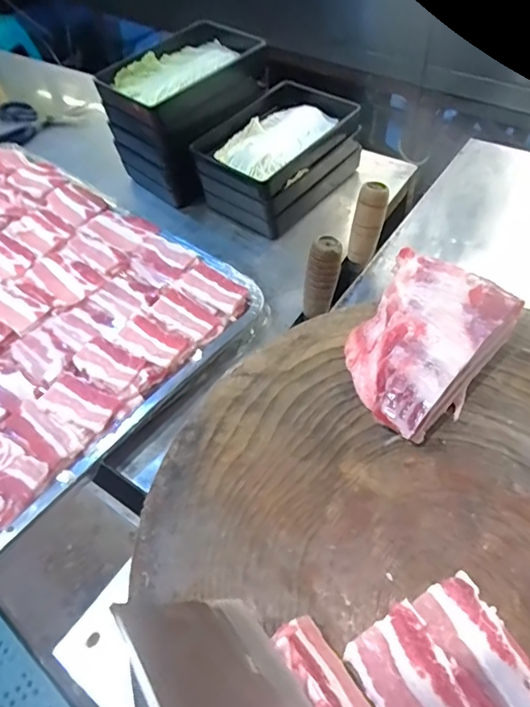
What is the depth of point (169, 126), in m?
0.606
